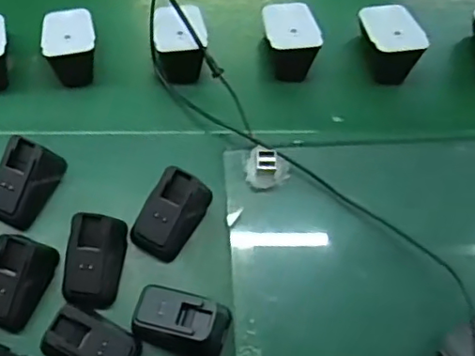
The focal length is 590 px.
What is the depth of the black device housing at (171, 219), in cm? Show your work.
Edge pixels: (194, 176), (147, 252)
Physical size ≈ 7.0 cm
Size in pixels = √((194 - 147)² + (252 - 176)²) = 89 px
Depth = focal length × physical size / size in pixels = 590 × 7.0 / 89 = 46.4 cm
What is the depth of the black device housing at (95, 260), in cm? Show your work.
Edge pixels: (102, 214), (85, 307)
Physical size ≈ 7.1 cm
Size in pixels = √((102 - 85)² + (307 - 214)²) = 95 px
Depth = focal length × physical size / size in pixels = 590 × 7.1 / 95 = 44.1 cm
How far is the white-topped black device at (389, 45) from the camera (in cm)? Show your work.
Edge pixels: (394, 4), (395, 85)
Physical size ≈ 7.2 cm
Size in pixels = √((395 - 394)² + (85 - 4)²) = 81 px
Depth = focal length × physical size / size in pixels = 590 × 7.2 / 81 = 52.4 cm
